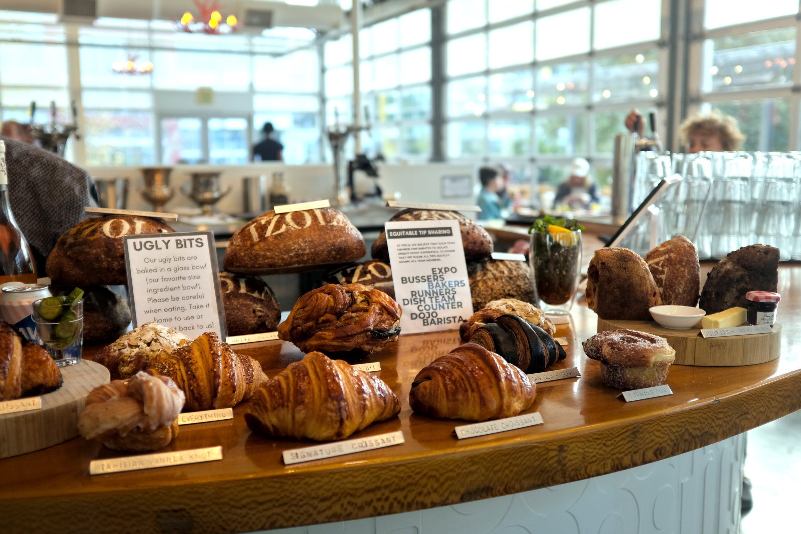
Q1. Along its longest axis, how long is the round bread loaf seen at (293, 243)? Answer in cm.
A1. 20.1 centimetres

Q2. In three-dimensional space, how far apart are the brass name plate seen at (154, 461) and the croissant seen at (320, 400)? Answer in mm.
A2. 173 millimetres

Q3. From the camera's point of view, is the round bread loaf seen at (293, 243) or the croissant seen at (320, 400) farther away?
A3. The round bread loaf

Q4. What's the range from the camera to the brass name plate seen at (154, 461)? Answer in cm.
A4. 96.2 centimetres

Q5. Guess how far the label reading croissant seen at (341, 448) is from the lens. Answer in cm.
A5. 99.1 centimetres

